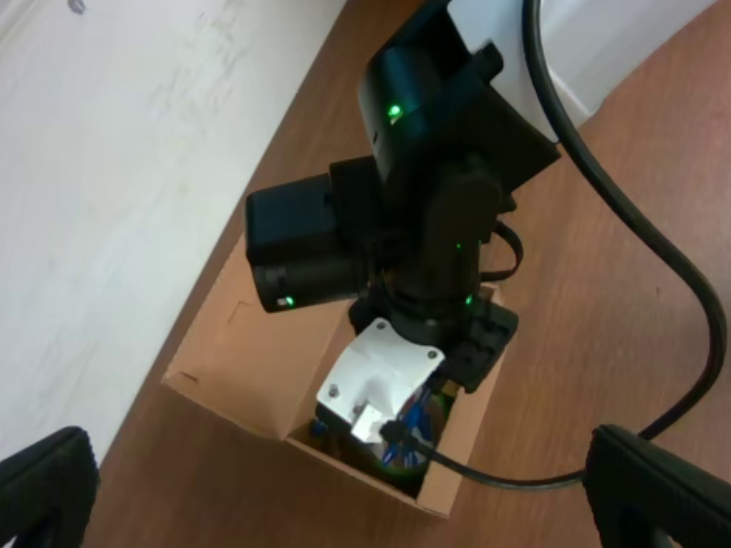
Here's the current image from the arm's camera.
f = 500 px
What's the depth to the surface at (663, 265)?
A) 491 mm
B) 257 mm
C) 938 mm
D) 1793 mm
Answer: A)
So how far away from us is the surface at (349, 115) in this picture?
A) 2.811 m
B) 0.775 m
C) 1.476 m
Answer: B)
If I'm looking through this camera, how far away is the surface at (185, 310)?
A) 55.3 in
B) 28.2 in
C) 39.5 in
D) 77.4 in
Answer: B)
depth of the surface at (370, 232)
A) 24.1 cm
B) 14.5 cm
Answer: A)
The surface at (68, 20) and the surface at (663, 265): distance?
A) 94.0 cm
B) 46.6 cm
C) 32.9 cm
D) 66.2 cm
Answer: D)
